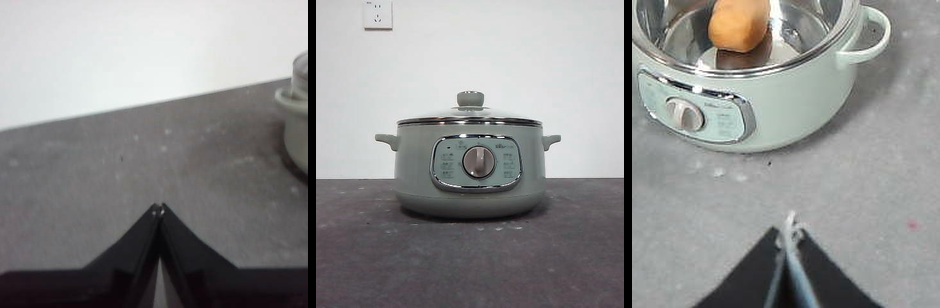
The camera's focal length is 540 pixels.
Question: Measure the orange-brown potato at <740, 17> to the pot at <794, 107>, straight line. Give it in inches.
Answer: 4.7 inches

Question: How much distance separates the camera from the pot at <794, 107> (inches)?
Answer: 20.2 inches

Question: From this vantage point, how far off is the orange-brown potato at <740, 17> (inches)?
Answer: 21.9 inches

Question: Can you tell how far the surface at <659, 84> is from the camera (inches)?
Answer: 20.0 inches

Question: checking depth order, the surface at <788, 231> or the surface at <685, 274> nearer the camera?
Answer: The surface at <788, 231>

